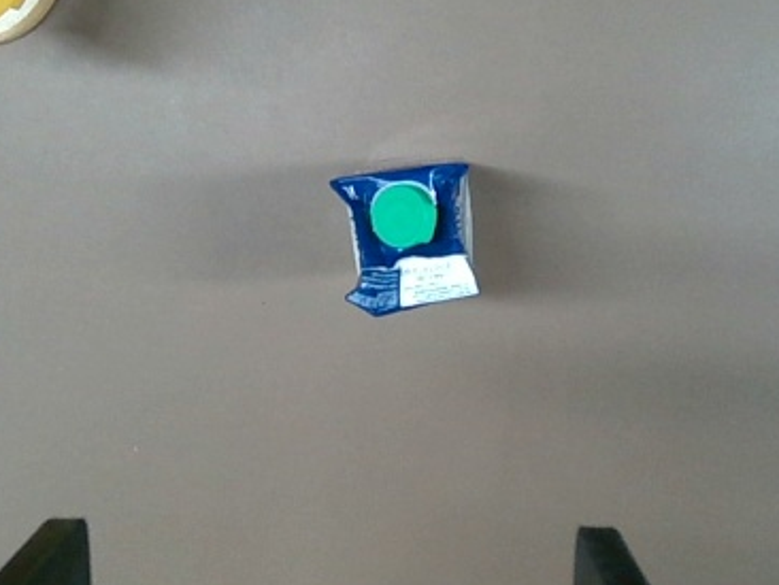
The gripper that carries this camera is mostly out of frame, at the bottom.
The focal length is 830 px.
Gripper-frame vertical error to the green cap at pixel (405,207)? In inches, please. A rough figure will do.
The gripper's vertical error to the green cap at pixel (405,207), expressed in its own frame, is 3 in up.

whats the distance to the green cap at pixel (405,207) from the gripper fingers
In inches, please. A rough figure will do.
From the fingertips, the distance to the green cap at pixel (405,207) comes to 10 in.

